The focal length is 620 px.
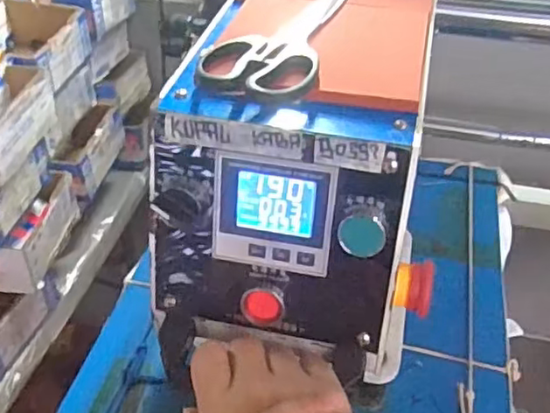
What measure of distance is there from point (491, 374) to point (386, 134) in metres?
0.353

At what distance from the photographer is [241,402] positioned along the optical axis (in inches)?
13.69

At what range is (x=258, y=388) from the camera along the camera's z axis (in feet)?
1.155

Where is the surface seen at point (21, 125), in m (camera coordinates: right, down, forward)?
(-0.299, -0.096, 0.744)

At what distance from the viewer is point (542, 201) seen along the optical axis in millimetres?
1111

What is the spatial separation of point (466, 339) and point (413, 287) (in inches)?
10.01

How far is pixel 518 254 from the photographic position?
4.020 ft

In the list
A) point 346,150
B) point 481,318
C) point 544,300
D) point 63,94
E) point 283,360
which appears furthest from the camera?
point 544,300

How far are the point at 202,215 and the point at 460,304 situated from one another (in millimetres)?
387

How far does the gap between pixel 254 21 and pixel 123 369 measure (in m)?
0.358

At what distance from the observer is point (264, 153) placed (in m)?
0.352

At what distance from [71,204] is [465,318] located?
1.839ft

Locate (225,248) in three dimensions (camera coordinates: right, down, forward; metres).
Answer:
(-0.030, 0.025, 0.382)

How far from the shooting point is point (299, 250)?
37.3cm

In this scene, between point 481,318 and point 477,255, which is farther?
point 477,255

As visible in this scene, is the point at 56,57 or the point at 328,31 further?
the point at 56,57

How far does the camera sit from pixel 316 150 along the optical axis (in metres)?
0.345

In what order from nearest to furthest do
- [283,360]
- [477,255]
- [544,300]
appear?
[283,360]
[477,255]
[544,300]

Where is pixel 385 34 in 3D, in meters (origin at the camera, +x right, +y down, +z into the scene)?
(0.074, -0.116, 0.411)

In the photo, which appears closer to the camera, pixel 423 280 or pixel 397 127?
pixel 397 127

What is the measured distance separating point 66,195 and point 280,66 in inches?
23.84

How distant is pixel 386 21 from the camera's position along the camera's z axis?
0.426m

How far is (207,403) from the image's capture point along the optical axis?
0.355 meters
